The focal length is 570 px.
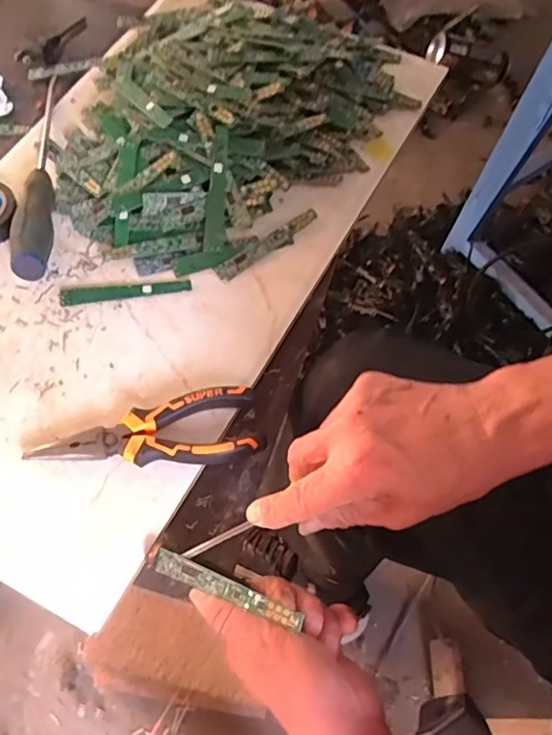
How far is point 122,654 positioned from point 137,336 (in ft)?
1.309

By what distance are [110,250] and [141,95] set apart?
0.143m

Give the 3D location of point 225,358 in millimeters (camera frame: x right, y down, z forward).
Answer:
(-38, -3, 425)

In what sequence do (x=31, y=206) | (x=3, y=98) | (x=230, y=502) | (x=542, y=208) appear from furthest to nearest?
(x=542, y=208), (x=3, y=98), (x=31, y=206), (x=230, y=502)

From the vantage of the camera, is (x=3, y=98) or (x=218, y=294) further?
(x=3, y=98)

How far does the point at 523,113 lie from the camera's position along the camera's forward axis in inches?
28.30

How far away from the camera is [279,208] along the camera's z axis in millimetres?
505

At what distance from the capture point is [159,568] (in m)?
0.334

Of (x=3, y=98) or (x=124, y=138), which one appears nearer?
(x=124, y=138)

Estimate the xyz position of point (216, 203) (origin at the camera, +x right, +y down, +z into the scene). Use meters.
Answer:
(-0.049, -0.124, 0.478)

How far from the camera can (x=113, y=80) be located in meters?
0.548

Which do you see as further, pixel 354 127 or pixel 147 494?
pixel 354 127

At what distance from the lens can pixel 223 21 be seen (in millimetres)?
569

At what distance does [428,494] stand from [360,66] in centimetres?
43.3

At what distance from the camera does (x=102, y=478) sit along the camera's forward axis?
367 millimetres

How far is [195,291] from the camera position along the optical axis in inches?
17.83

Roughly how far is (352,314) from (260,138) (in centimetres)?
45.4

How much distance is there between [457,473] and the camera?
0.290 m

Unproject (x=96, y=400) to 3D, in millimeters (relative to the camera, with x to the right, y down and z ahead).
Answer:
(-127, 25, 396)

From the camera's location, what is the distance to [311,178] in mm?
518

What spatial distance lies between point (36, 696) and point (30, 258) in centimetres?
55.6

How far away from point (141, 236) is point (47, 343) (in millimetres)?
118

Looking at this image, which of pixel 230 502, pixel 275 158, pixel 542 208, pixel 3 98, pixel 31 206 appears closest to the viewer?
pixel 230 502
